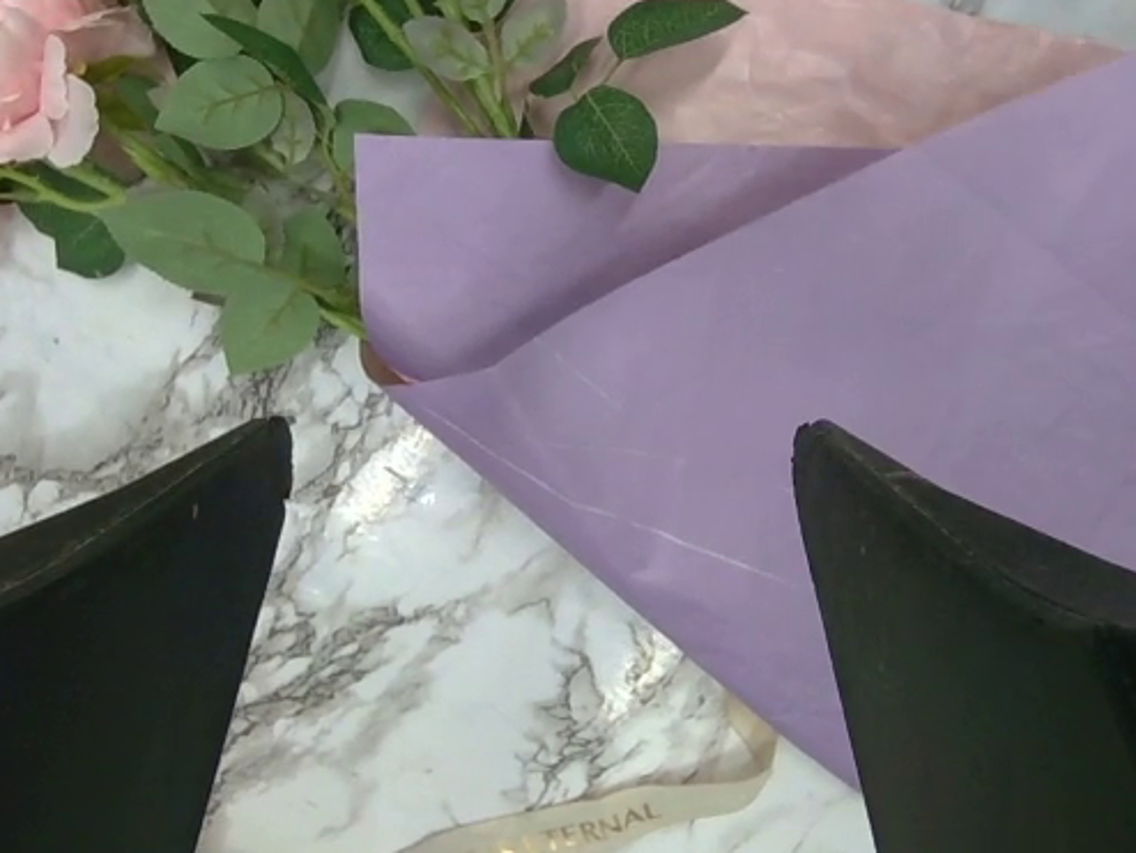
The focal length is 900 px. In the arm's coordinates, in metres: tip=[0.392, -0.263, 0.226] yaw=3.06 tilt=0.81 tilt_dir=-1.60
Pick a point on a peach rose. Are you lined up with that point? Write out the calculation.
Peach rose: at (14, 51)
Spot straight below the gripper: (579, 358)
Gap right in the image ≈ -0.185 m
Gap up in the image ≈ 0.099 m
Image right, in the arm's axes = (cos(yaw), sin(yaw)) = (cos(3.06), sin(3.06)) = (-0.997, 0.082)
Image up, in the arm's axes = (-sin(yaw), cos(yaw)) = (-0.082, -0.997)
Move = gap right * image right + gap up * image up = -0.185 * (-0.997, 0.082) + 0.099 * (-0.082, -0.997) = (0.176, -0.114) m
Goal = tip + move = (0.392, -0.263) + (0.176, -0.114) = (0.568, -0.377) m
Distance to move = sqrt(0.176^2 + (-0.114)^2) = 0.210 m
Lined up (within 0.02 m)? 0.210 >= 0.02, so no
